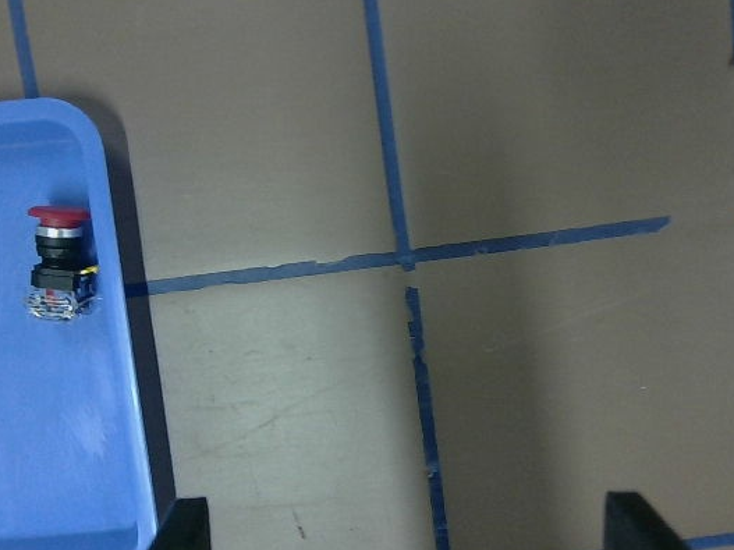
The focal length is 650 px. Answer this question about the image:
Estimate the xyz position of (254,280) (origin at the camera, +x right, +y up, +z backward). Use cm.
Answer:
(-8.0, -0.4, -45.3)

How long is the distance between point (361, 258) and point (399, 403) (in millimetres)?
108

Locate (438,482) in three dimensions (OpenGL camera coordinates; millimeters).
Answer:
(52, -151, -472)

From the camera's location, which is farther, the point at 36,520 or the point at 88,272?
the point at 36,520

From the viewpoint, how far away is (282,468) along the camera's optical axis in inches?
18.48

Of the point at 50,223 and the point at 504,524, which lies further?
the point at 504,524

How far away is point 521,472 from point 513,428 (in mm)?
34

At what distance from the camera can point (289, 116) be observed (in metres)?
0.441

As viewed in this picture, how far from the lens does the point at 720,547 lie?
48.1 centimetres

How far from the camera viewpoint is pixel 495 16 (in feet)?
1.426

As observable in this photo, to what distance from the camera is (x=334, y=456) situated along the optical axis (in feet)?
1.539

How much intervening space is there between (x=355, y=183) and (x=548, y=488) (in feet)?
0.857

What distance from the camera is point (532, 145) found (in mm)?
445

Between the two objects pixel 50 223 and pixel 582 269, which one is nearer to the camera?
pixel 50 223

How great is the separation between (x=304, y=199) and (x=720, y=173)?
0.942 ft

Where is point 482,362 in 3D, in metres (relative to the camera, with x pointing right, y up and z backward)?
(0.082, -0.063, -0.462)

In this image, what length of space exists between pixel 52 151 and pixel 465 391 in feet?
1.097

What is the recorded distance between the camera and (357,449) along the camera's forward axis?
0.469 metres

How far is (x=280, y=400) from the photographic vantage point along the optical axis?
46.4 centimetres

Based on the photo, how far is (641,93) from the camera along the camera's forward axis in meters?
0.442

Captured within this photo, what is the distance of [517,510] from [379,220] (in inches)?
9.25
